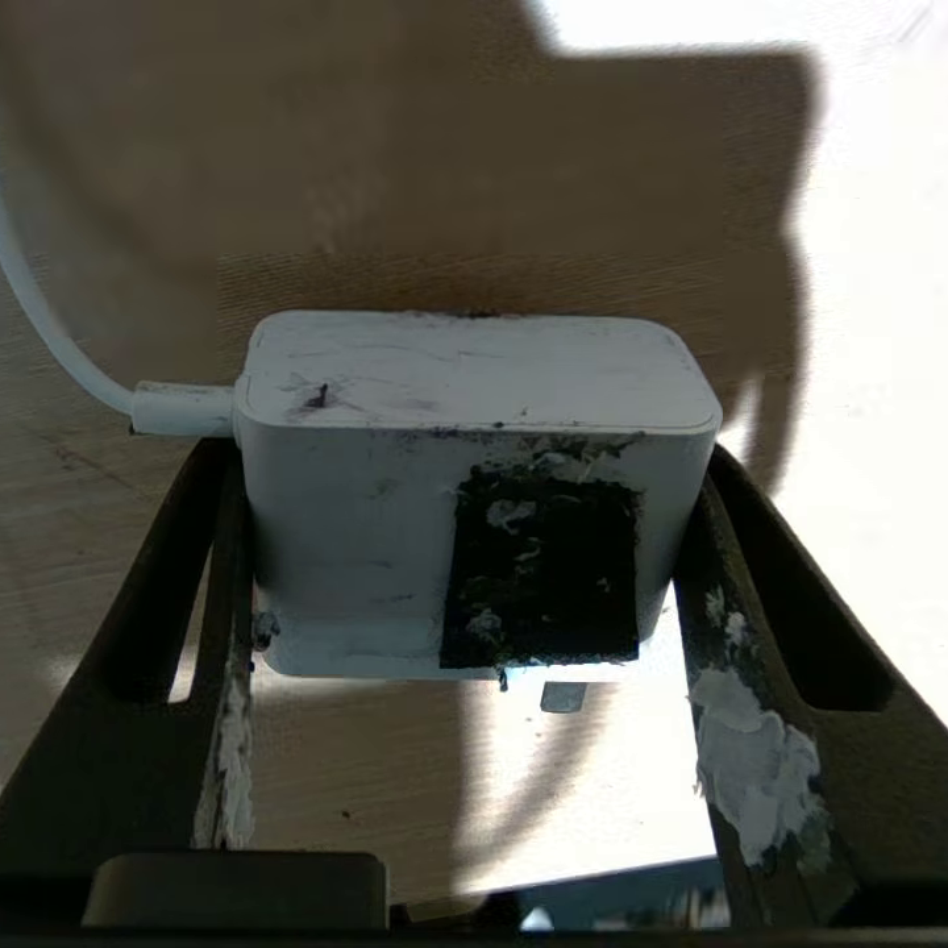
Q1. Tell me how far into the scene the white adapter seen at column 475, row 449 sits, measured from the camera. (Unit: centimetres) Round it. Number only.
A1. 10

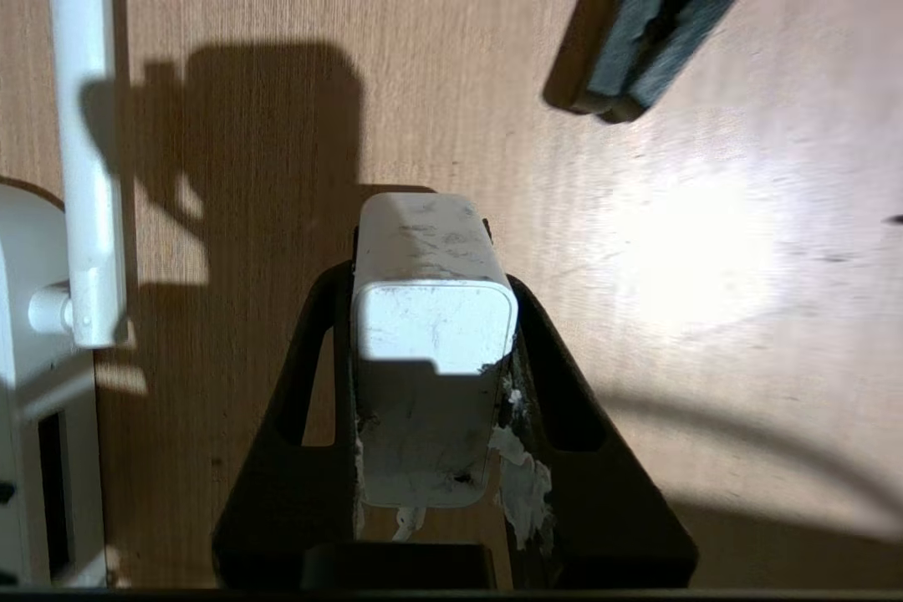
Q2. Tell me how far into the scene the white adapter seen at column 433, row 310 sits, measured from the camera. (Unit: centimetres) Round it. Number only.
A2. 10

